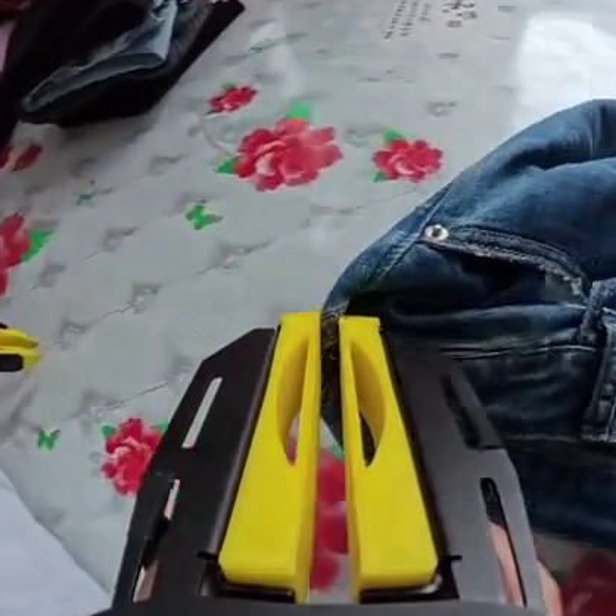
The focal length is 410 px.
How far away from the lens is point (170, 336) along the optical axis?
0.469m

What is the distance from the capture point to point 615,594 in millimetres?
235

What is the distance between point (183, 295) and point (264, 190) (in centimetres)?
17.7

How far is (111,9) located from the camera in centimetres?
49.4

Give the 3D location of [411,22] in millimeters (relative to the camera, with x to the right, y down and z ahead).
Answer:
(196, -543, 669)

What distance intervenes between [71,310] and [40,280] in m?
0.112

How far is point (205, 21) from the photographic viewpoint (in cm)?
73.2

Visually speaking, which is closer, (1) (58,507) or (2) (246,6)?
(1) (58,507)

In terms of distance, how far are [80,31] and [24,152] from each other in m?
0.420

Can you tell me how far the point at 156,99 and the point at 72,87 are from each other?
0.166m

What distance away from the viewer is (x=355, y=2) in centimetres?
75.1

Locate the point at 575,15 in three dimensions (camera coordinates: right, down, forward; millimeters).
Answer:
(528, -587, 600)

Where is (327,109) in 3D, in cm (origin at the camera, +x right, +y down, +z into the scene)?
(3.0, -30.1, 59.0)

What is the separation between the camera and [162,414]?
42.3 cm

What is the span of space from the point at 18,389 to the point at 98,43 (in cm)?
54.6

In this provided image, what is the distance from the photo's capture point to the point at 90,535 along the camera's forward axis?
1.219 feet

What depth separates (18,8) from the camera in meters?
0.805

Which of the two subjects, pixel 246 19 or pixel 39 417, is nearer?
pixel 39 417

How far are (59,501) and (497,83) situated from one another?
2.696ft

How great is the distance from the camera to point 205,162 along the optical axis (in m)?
0.600

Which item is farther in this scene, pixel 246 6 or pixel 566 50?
pixel 246 6

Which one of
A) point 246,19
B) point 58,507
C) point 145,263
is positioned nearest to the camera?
point 58,507

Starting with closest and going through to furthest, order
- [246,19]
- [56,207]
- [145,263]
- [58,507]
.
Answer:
[58,507], [145,263], [56,207], [246,19]
